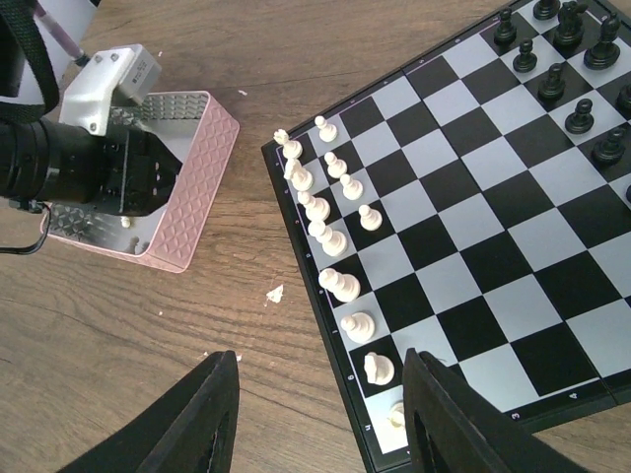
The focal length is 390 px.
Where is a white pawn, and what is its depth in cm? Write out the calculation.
Position in the image: (327, 128)
Opposite edges: (315, 119), (334, 138)
Apparent span = √((334 - 315)² + (138 - 119)²) = 27 px
Physical span ≈ 2.3 cm
Distance from the camera = focal length · physical span / apparent span = 390 · 2.3 / 27 = 33.2 cm
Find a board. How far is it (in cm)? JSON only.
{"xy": [494, 268], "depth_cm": 24.2}
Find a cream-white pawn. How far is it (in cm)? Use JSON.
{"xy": [316, 207], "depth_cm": 29.5}
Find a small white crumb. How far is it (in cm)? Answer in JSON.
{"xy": [274, 295], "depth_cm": 31.9}
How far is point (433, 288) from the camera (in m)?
0.25
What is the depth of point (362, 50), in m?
0.37
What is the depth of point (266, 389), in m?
0.29
